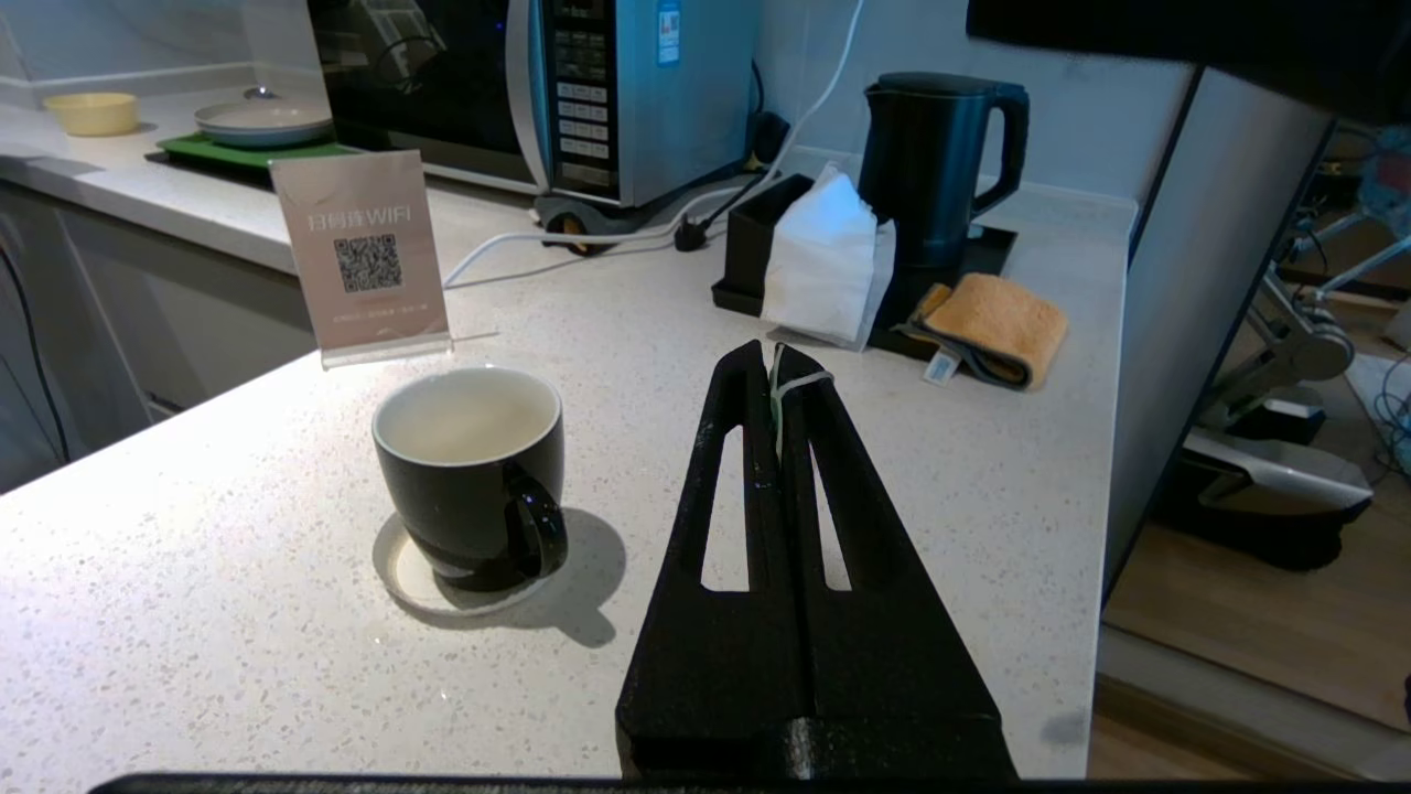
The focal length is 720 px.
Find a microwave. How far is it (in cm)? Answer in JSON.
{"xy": [566, 97], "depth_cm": 77.4}
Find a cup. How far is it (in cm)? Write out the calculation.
Pixel: (467, 426)
Edge pixels: (465, 369), (474, 590)
Span in pixels = sqrt((474 - 465)**2 + (590 - 369)**2) = 221 px
Real span ~ 11.7 cm
Depth = focal length * real span / span in pixels = 720 * 11.7 / 221 = 38.1 cm
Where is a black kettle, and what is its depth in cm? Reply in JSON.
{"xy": [928, 106], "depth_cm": 69.1}
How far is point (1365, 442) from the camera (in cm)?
208.6
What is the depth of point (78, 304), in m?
1.19
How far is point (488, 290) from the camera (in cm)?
69.2
